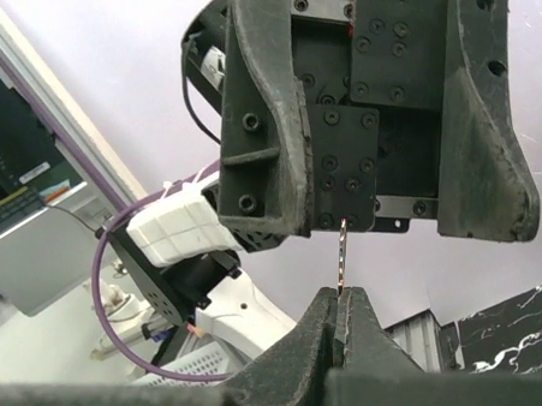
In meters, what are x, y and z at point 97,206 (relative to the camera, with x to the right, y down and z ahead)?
(-0.306, 0.008, 1.017)

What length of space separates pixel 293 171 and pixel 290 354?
0.058 m

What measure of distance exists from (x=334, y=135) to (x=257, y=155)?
33 millimetres

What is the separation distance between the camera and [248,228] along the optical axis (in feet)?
0.573

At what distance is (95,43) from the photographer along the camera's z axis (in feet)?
2.450

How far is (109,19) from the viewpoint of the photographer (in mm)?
731

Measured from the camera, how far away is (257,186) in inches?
7.52

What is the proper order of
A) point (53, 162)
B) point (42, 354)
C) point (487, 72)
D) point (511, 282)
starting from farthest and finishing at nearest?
point (42, 354) → point (53, 162) → point (511, 282) → point (487, 72)

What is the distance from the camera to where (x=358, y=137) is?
0.199m

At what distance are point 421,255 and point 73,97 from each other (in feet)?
1.784

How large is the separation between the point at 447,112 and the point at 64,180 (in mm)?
899

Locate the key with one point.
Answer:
[341, 252]

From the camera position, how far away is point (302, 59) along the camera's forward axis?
0.203 metres

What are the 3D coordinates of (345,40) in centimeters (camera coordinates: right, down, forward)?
(2.9, -6.3, 20.3)

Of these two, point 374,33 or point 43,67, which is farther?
point 43,67

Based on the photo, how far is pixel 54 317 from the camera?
96.46 inches

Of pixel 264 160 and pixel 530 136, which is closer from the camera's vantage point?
pixel 264 160

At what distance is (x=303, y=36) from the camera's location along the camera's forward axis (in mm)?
203
